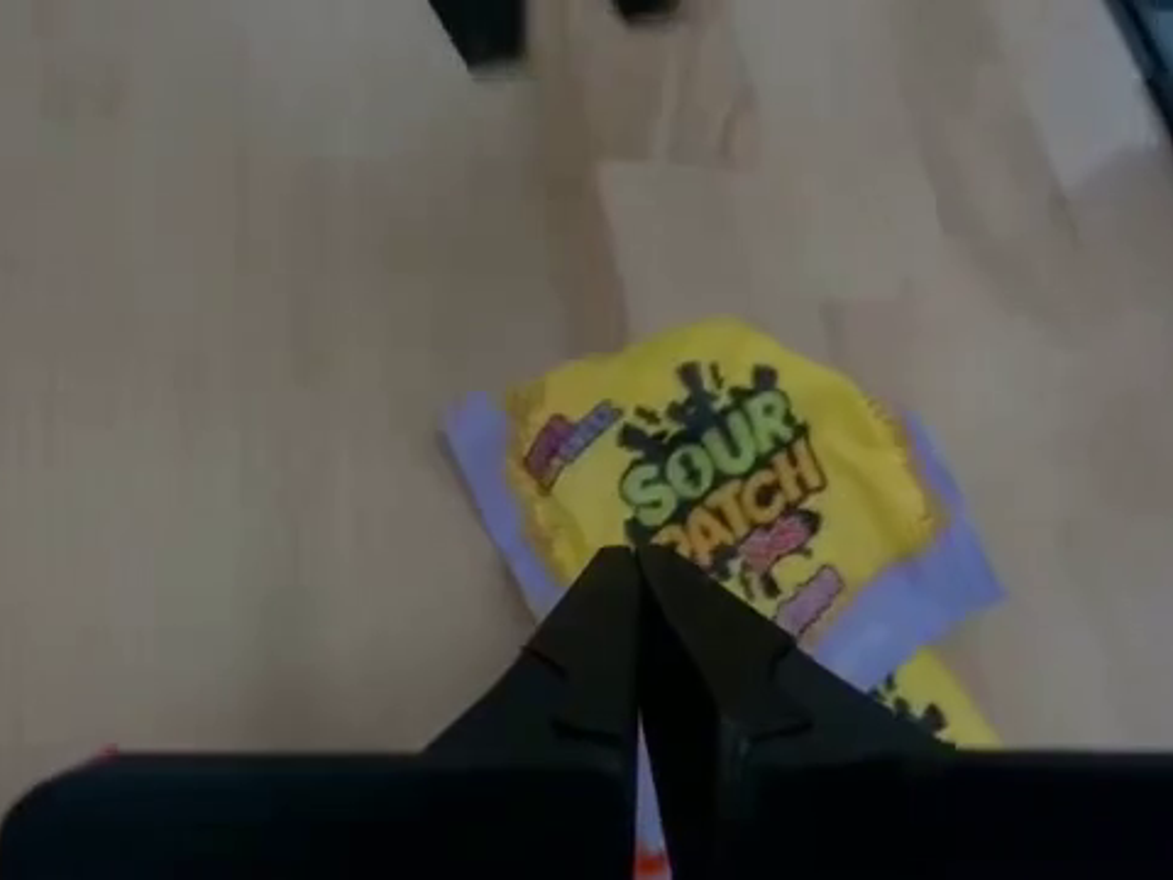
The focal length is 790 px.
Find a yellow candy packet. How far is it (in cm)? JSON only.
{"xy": [744, 529], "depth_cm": 13.6}
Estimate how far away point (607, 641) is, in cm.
7.6
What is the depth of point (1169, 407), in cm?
19.9
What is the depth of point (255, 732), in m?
0.116
